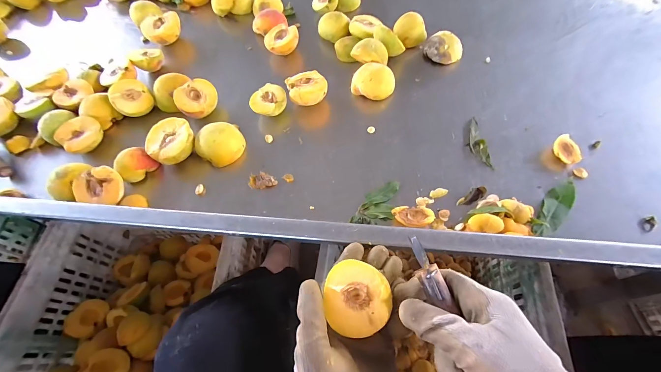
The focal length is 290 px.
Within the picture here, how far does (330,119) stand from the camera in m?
0.46

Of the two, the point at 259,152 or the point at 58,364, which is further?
the point at 58,364

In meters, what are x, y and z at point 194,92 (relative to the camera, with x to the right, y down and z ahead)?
(-0.219, -0.151, 0.462)

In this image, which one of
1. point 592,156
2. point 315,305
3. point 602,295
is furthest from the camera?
point 602,295

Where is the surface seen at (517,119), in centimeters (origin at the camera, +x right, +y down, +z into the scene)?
(27.8, -9.9, 42.8)

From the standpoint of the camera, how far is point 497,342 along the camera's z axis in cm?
19.7

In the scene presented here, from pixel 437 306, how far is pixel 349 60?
0.44m

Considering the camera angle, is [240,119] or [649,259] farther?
[240,119]

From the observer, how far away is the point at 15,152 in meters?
0.47

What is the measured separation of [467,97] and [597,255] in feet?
0.91

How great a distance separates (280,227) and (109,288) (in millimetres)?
609

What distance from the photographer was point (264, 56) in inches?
22.20

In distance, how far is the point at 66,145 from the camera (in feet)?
1.42

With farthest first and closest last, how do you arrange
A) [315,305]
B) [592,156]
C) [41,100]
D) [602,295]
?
[602,295]
[41,100]
[592,156]
[315,305]

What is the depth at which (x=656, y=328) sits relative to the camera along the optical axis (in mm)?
613

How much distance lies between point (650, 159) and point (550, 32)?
292 mm

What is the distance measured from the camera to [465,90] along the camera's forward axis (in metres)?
0.46

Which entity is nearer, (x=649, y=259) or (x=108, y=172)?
(x=649, y=259)

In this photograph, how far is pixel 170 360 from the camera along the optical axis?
9.55 inches

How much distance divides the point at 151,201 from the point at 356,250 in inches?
11.93

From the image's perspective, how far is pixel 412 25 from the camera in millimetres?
520

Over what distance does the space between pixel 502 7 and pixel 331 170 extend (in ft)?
1.67

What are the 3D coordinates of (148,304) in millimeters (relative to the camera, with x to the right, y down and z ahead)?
(-385, 252, 608)
